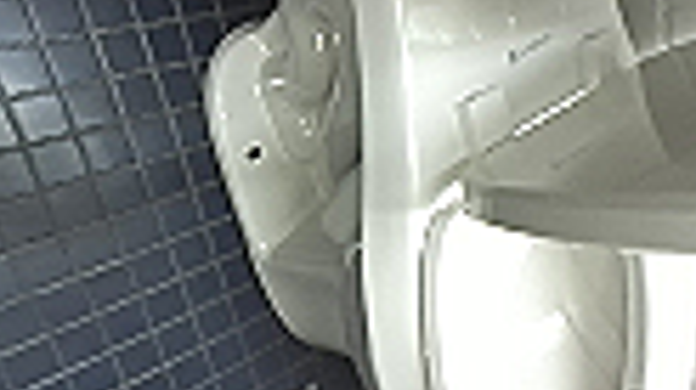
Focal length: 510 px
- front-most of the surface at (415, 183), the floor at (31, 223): the surface at (415, 183)
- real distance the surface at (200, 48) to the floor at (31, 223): 302 millimeters
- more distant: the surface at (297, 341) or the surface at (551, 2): the surface at (297, 341)
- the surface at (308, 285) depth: 680 millimeters
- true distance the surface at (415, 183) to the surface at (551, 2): 199 millimeters
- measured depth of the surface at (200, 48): 698 millimeters
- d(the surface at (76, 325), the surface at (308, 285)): 283 millimeters
